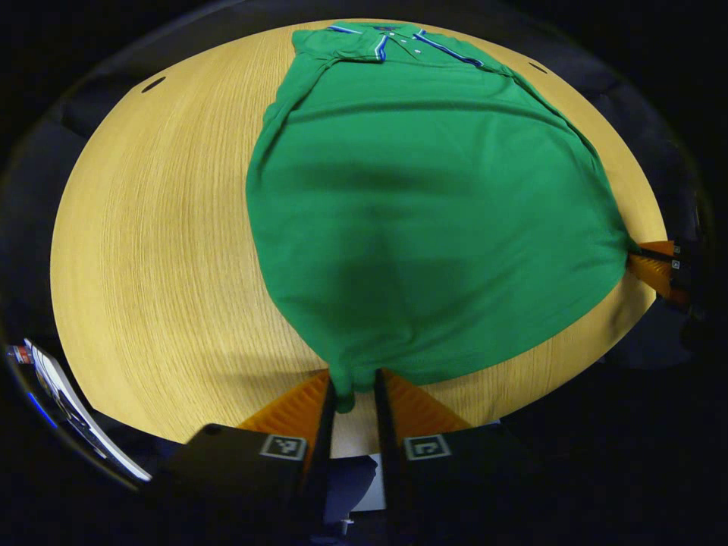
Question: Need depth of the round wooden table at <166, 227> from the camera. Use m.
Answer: 0.132 m

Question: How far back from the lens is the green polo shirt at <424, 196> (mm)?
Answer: 140 mm

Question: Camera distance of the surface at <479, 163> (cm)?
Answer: 14.6 cm

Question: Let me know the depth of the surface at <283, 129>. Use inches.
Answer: 5.5 in

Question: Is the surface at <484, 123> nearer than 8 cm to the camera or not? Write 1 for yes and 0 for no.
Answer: 0

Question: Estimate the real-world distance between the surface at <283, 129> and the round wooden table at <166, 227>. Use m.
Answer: 0.119 m

